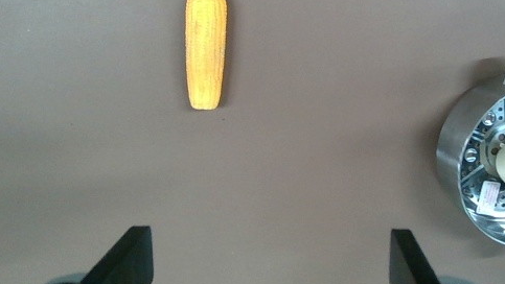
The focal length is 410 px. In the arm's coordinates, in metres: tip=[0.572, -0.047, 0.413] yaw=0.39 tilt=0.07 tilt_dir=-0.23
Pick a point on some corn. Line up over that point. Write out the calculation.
Corn: at (207, 5)
Going straight down, the gripper lands at: (274, 88)
Error right in the image ≈ -0.080 m
Error up in the image ≈ 0.113 m
Image right, in the arm's axes = (cos(yaw), sin(yaw)) = (cos(0.39), sin(0.39)) = (0.925, 0.380)
Image up, in the arm's axes = (-sin(yaw), cos(yaw)) = (-0.380, 0.925)
Move = error right * image right + error up * image up = -0.080 * (0.925, 0.380) + 0.113 * (-0.380, 0.925) = (-0.117, 0.074) m
Goal = tip + move = (0.572, -0.047) + (-0.117, 0.074) = (0.455, 0.027) m
Length of the move = sqrt((-0.117)^2 + 0.074^2) = 0.138 m
Lined up before moving (within 0.02 m)? 0.138 >= 0.02, so no
